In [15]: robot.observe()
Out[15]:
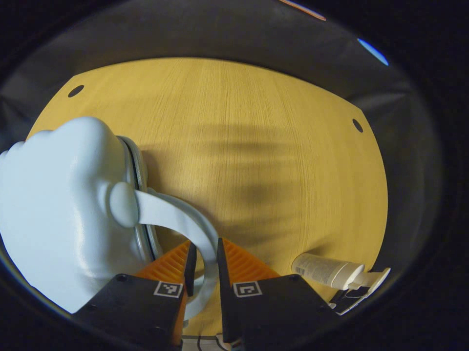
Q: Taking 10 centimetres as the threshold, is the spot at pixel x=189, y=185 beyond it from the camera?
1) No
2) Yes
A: 2)
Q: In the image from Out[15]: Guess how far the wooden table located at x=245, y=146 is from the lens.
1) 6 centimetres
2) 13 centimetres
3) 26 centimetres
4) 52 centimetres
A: 3)
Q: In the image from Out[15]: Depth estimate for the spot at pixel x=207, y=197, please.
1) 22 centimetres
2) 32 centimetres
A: 1)
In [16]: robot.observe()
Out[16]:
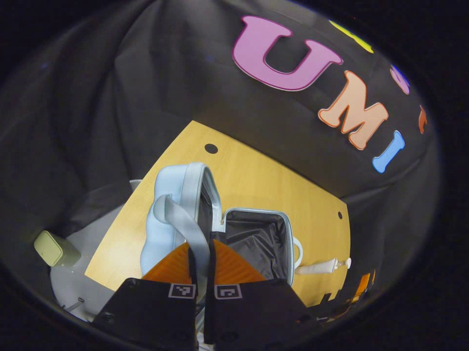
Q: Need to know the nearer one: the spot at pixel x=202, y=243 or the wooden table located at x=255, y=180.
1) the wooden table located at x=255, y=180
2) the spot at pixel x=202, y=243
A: 2)
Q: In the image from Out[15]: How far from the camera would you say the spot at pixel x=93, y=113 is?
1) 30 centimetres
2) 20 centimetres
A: 2)
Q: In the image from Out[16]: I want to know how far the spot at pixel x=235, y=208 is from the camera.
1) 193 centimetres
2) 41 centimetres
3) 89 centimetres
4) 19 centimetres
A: 2)
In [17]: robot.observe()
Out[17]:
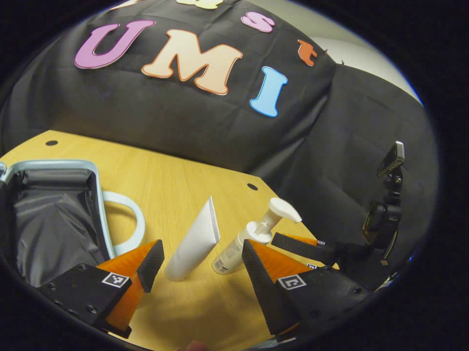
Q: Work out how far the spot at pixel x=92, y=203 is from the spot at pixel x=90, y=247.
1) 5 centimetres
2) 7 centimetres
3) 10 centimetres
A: 3)
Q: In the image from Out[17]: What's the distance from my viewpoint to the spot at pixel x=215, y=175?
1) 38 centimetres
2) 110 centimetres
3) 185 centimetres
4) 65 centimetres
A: 4)
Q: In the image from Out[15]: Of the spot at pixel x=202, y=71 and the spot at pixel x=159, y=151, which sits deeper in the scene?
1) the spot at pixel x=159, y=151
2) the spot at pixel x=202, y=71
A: 2)
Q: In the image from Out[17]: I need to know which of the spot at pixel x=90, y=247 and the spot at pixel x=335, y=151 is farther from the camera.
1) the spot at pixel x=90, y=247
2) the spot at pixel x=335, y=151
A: 2)
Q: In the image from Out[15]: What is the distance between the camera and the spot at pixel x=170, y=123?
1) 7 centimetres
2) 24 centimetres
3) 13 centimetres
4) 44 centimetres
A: 2)
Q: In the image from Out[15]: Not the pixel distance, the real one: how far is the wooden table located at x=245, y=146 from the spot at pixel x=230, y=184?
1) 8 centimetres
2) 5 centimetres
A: 1)
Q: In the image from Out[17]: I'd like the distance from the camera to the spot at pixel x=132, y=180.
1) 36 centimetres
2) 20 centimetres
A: 1)
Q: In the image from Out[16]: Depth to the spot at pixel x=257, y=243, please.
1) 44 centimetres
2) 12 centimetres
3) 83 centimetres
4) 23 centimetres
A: 1)
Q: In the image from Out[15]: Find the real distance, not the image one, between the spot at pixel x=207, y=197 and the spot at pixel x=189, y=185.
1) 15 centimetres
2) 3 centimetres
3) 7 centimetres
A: 2)
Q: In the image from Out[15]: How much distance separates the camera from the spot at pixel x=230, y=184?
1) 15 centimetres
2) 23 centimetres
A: 2)
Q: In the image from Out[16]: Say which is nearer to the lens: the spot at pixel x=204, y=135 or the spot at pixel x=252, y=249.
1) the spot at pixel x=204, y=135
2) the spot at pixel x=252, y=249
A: 2)
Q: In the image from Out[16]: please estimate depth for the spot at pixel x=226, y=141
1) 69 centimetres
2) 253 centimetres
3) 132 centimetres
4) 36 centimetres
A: 1)
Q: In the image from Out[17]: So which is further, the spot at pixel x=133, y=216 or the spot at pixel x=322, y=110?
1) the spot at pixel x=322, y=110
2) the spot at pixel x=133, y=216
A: 1)
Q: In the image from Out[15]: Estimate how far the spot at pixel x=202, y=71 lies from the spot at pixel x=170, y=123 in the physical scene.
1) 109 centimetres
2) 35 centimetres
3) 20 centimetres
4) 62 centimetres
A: 3)
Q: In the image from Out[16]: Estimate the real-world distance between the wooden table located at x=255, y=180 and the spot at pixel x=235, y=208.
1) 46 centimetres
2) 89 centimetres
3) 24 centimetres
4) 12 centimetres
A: 3)
